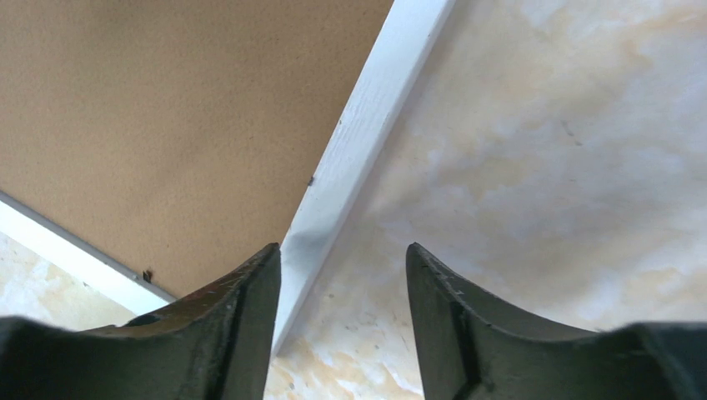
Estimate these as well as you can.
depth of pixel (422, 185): 16.7 centimeters.
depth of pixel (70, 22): 16.9 centimeters.
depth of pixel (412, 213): 17.1 centimeters.
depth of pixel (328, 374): 19.8 centimeters.
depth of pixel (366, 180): 17.2 centimeters.
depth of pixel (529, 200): 15.9 centimeters.
